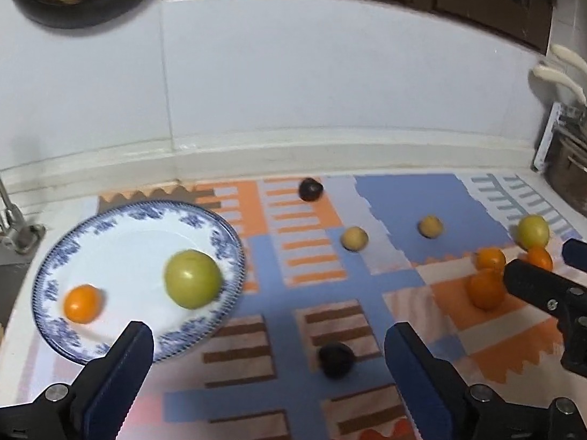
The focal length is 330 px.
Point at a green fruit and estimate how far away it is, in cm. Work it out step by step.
Pixel: (192, 279)
Edges: (175, 252), (208, 303)
Size in the image = sqrt((208 - 175)^2 + (303 - 252)^2) = 61 px
True size: about 4.8 cm
Distance from the camera = focal length * true size / size in the image = 330 * 4.8 / 61 = 26.0 cm
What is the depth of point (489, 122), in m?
0.474
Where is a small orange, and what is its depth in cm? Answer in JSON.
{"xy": [82, 303], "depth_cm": 24.2}
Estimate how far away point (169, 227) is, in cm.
34.9
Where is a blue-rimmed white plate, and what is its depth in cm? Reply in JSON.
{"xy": [74, 248], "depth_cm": 31.6}
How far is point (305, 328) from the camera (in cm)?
26.1
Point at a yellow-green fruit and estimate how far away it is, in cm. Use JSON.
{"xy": [533, 231], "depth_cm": 31.6}
